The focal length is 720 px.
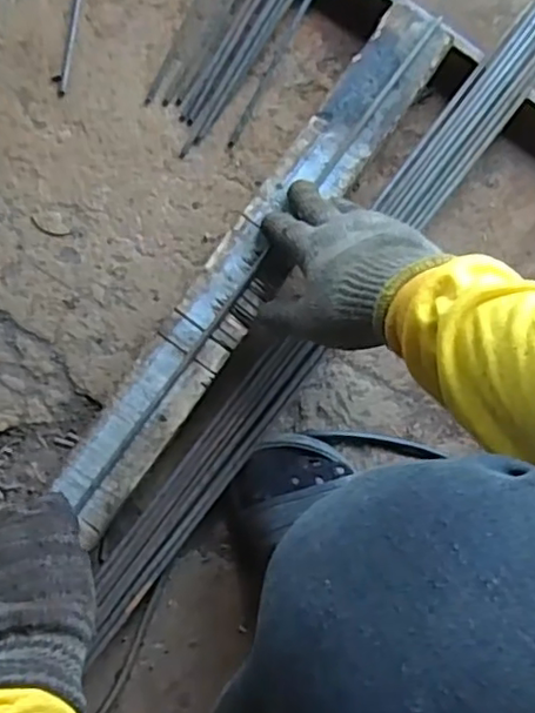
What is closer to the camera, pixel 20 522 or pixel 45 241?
pixel 20 522

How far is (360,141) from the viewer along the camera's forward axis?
0.576 metres

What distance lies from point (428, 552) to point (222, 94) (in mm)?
530

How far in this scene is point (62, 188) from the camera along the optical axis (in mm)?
613

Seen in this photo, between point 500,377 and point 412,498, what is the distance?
16.4cm

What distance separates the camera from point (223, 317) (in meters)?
0.558

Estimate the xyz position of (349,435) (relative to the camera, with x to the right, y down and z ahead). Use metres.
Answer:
(0.070, 0.067, 0.607)

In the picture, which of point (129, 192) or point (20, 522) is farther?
point (129, 192)

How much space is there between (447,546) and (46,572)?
34.0 centimetres

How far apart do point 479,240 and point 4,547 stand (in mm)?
450

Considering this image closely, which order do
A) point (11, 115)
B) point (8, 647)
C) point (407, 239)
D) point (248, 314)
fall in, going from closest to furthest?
point (8, 647)
point (407, 239)
point (248, 314)
point (11, 115)

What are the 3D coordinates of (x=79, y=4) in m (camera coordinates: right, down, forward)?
(-0.164, -0.307, 0.631)

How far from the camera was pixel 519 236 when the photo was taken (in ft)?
2.049

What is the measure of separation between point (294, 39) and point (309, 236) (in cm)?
23.5

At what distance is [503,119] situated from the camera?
0.606 meters

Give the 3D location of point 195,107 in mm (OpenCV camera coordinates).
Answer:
(-62, -214, 621)

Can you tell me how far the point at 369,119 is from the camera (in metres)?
0.578

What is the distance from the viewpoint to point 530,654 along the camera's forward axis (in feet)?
0.482

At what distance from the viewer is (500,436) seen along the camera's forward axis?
0.343 metres

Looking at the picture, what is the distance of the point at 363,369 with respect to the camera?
606 millimetres

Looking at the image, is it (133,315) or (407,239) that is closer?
(407,239)

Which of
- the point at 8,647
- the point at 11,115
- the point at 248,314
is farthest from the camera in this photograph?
the point at 11,115

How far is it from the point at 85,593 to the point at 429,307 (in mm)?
286
